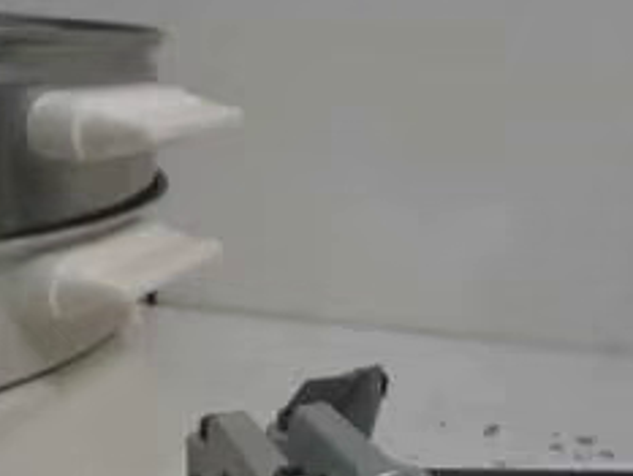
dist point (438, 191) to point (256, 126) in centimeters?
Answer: roughly 14.4cm
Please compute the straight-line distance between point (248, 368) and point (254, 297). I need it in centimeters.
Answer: roughly 11.3cm
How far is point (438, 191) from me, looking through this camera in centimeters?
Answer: roughly 65.1cm
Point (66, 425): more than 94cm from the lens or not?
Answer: no
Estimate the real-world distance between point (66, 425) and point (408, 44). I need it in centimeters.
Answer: roughly 37.0cm
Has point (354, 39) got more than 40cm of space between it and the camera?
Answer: yes
